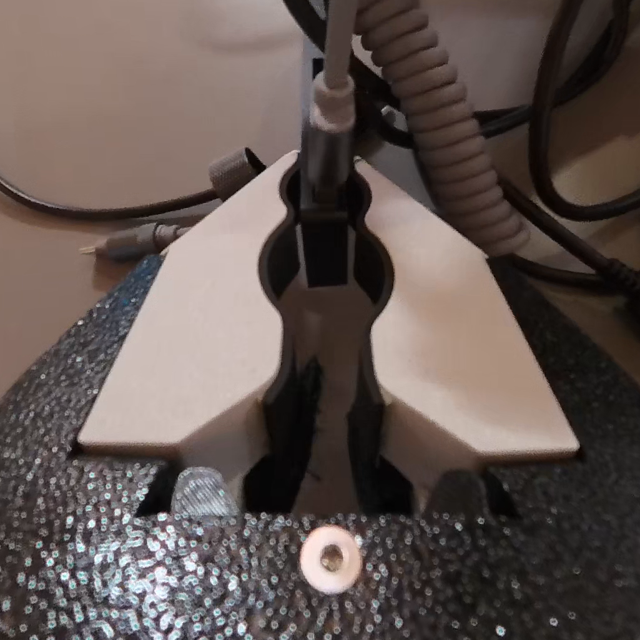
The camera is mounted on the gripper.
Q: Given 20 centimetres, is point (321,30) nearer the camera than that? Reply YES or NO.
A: YES.
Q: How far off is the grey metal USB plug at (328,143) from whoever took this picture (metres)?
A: Close to 0.093 metres.
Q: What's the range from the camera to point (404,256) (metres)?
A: 0.095 metres or so.
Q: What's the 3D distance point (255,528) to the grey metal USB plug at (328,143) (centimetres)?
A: Straight line: 6.6 centimetres.
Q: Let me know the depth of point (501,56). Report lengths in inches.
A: I'd estimate 6.6 inches.
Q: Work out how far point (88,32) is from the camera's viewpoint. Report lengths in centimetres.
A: About 19.3 centimetres from the camera.
